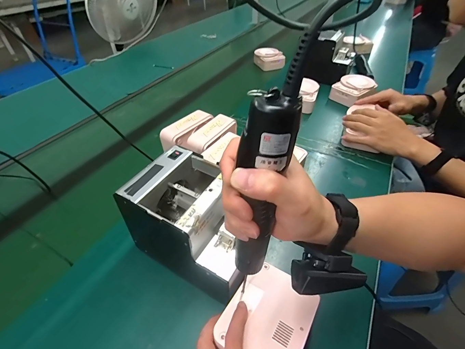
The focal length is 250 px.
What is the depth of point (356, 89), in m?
0.788
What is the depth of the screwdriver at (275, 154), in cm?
22.8
